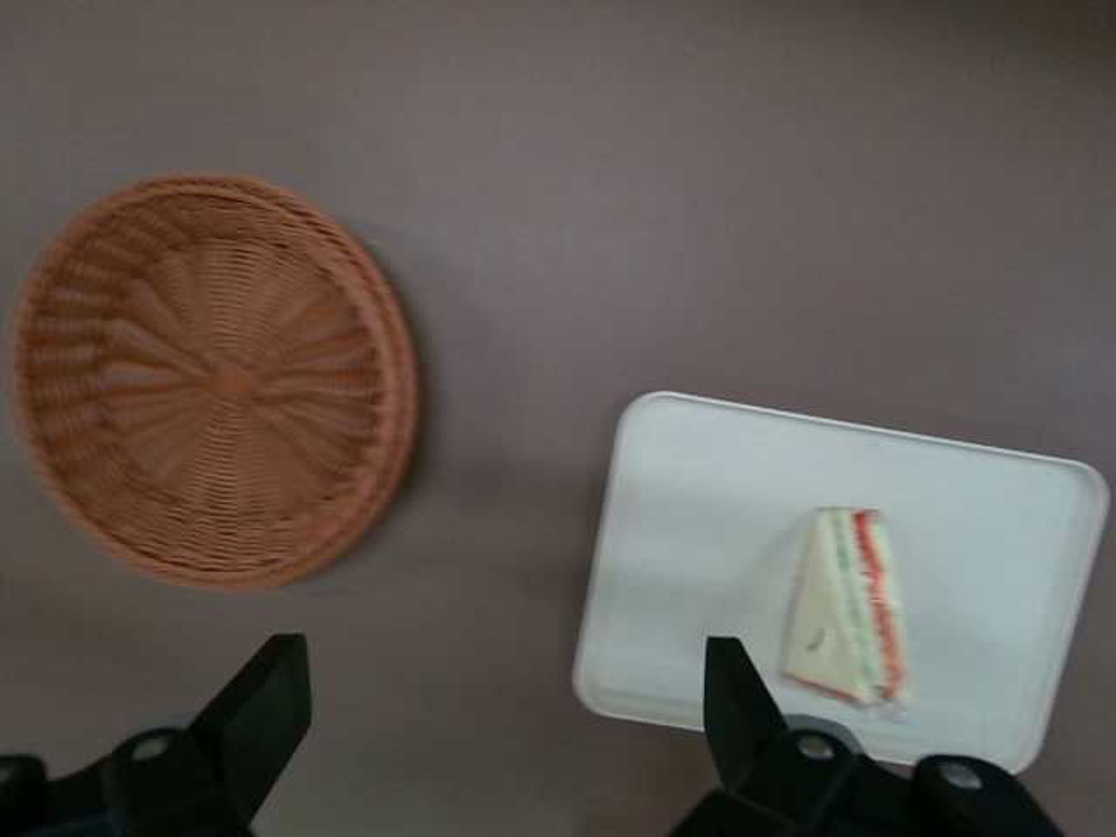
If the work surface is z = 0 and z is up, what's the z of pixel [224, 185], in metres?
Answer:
Its height is 0.057 metres.
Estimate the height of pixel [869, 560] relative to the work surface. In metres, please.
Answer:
Its height is 0.017 metres.
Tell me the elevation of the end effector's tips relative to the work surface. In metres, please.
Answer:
The tips are 0.363 metres up.
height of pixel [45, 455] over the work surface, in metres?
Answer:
Its height is 0.046 metres.
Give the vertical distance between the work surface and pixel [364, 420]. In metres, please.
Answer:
Its height is 0.015 metres.
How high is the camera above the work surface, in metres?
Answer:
It's 0.519 metres up.
